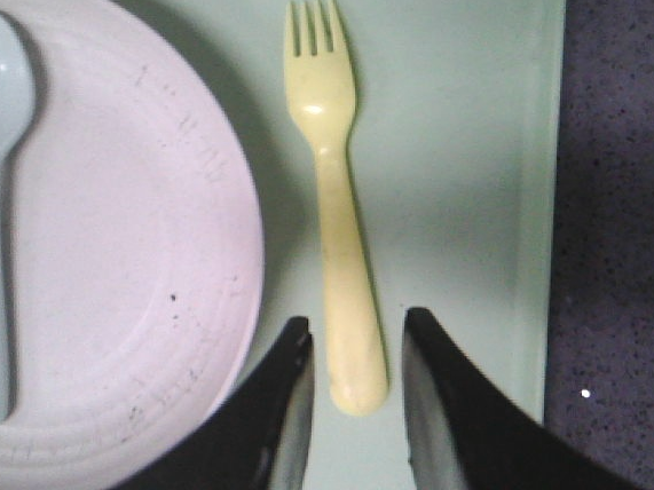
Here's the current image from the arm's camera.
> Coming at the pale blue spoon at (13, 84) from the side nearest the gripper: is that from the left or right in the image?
right
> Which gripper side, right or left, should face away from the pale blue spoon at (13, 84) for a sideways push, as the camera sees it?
right
